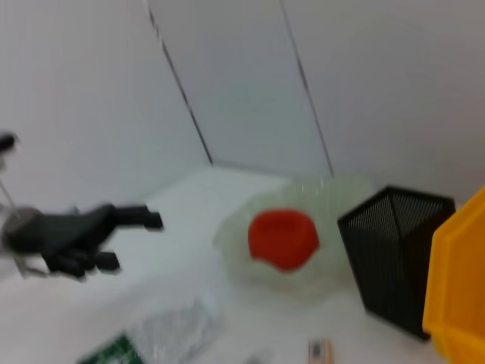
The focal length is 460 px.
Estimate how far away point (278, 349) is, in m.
0.434
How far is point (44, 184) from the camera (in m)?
0.882
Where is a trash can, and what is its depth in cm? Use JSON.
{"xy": [391, 261], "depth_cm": 38.4}
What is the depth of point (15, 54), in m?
0.807
